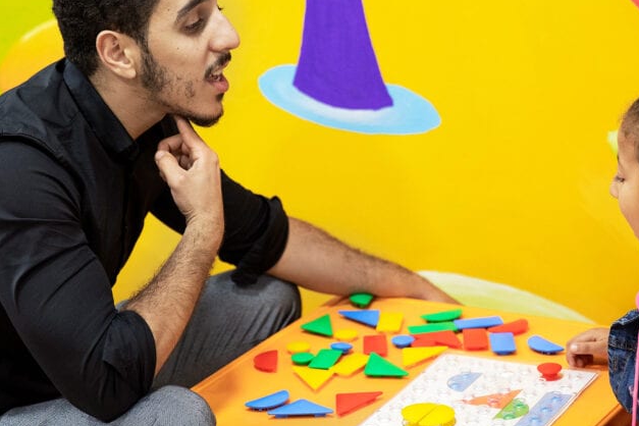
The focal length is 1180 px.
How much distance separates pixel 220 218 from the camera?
5.52ft

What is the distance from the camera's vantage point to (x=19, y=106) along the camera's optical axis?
161cm

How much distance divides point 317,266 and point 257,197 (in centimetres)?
15

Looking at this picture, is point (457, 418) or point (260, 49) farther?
point (260, 49)

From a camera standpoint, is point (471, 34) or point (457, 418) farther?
point (471, 34)

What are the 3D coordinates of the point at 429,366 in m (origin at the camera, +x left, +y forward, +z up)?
(-0.16, 1.72, -0.22)

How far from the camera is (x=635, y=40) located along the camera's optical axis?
1.90 meters

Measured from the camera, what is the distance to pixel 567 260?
2.05 meters

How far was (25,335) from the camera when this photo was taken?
1.47 m

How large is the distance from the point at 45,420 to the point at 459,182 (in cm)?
90

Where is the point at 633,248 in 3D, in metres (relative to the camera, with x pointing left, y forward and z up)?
(-0.53, 1.98, -0.06)

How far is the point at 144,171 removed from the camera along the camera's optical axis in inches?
69.7

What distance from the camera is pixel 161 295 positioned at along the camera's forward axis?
5.23ft

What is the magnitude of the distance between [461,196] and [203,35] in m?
0.65

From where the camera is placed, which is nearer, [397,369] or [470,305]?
[397,369]

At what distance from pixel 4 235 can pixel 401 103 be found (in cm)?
89

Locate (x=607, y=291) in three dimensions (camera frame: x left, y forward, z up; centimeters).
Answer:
(-50, 203, -14)

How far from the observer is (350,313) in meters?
1.92

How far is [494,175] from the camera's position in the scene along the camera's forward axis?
2082 millimetres

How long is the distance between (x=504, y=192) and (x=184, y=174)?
2.12 feet

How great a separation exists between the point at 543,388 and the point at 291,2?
93 cm
